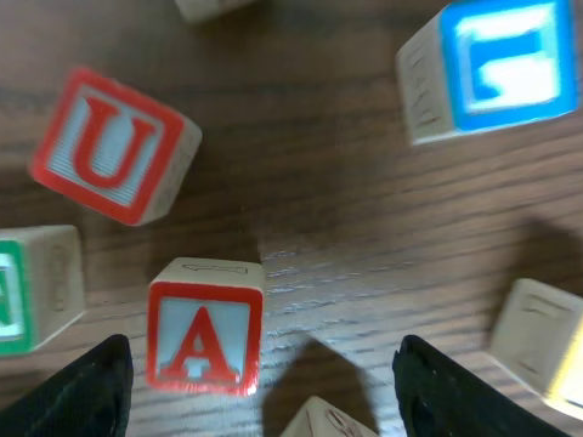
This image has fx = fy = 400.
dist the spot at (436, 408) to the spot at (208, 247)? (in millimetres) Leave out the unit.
81
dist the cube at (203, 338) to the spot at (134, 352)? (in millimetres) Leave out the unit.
46
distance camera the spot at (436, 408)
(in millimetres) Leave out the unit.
71
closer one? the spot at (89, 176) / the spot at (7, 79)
spot at (89, 176)
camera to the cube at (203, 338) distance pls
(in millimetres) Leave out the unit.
98
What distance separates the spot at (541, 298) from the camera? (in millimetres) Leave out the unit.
125
